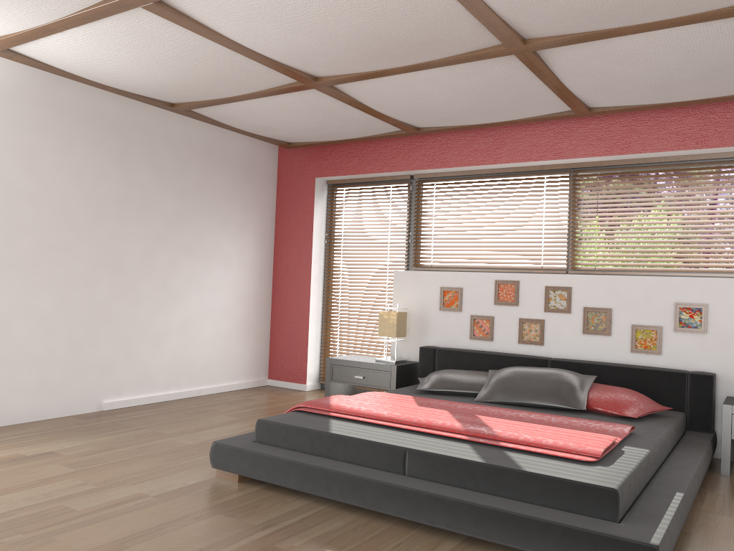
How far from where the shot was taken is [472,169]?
553cm

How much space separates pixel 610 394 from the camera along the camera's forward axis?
3.99 metres

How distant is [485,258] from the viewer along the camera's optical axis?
17.9 feet

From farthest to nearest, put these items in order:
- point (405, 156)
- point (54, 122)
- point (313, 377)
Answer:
point (313, 377) > point (405, 156) > point (54, 122)

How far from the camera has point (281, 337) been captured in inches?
254

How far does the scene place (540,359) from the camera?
4711mm

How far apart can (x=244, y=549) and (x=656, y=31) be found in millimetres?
3047

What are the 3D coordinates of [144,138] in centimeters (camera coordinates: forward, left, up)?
(518, 181, 111)

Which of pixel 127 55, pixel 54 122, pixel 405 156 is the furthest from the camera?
pixel 405 156

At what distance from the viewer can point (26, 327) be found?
174 inches

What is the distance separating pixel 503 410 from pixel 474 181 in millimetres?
2459

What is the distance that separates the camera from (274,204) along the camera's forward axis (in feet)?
21.5

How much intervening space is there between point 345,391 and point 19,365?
2.56m

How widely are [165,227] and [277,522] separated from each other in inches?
130

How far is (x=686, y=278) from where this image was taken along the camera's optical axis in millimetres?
4374

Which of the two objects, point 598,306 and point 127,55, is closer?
point 127,55

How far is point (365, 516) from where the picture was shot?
9.45 ft

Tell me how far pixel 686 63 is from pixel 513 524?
2615 mm

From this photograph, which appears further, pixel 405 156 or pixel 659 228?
pixel 405 156

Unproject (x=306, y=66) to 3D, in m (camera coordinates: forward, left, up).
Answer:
(3.88, 0.37, 1.28)

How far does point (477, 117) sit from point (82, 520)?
3.62 meters

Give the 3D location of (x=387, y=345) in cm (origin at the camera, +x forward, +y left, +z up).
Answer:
(539, -17, -59)

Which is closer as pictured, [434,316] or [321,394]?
[434,316]
